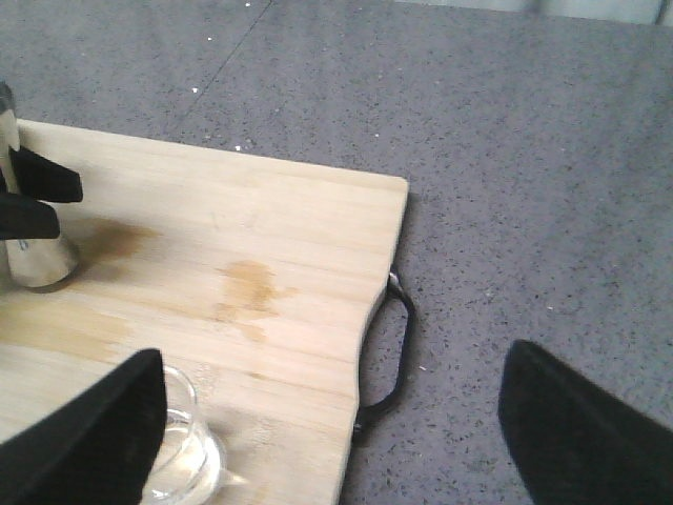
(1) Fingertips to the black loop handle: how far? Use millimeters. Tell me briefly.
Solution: Roughly 163 millimeters.
